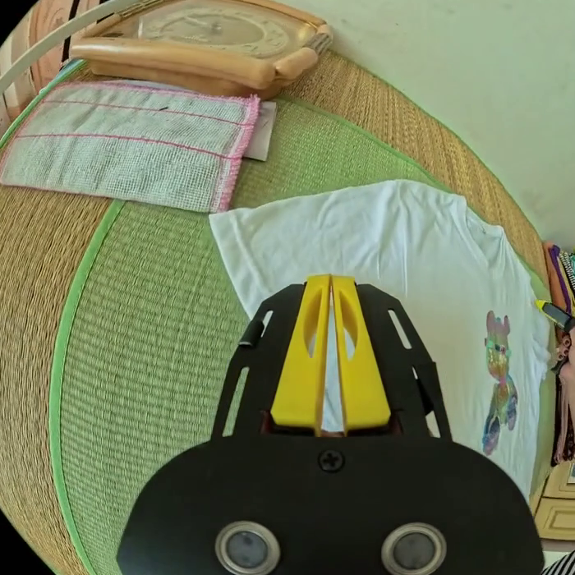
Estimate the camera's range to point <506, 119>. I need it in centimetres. 32.2 centimetres
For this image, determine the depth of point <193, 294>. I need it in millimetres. 187 millimetres
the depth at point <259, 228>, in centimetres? 21.5 centimetres
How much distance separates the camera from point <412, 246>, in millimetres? 272 millimetres
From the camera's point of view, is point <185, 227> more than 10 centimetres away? Yes
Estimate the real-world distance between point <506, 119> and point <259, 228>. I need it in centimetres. 71.7 centimetres
